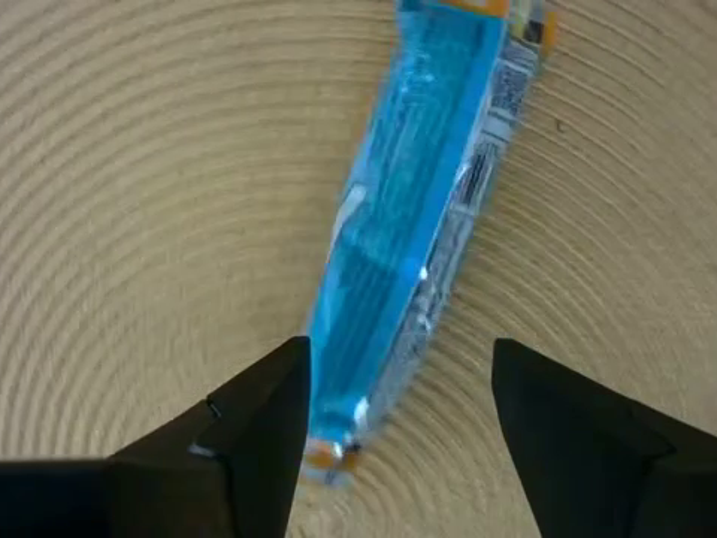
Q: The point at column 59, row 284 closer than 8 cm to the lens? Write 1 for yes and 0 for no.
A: 0
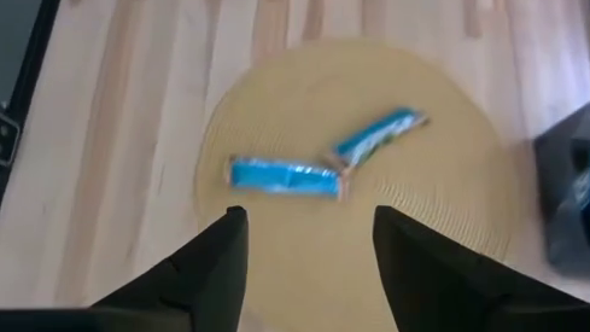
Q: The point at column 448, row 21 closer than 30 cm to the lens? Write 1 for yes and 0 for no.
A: 0
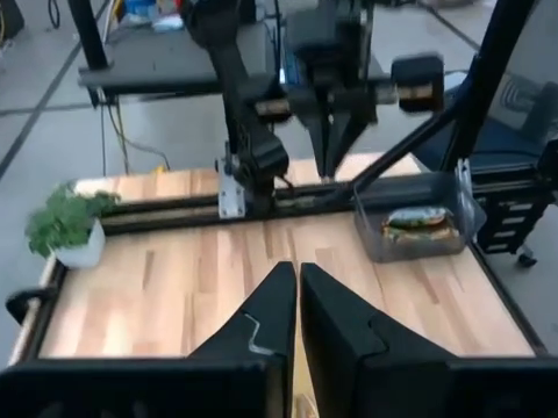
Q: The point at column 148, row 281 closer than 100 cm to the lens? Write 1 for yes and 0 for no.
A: 1
